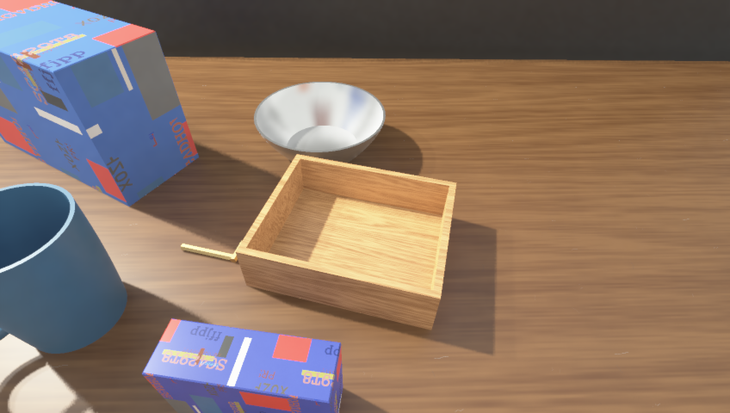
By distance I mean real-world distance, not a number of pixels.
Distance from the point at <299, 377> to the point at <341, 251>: 166 mm
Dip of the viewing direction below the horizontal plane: 45 degrees
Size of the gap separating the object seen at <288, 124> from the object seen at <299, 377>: 219 mm
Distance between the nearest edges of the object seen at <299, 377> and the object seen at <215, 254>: 101 mm
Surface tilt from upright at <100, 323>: 6 degrees
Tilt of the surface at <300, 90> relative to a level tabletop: 67 degrees
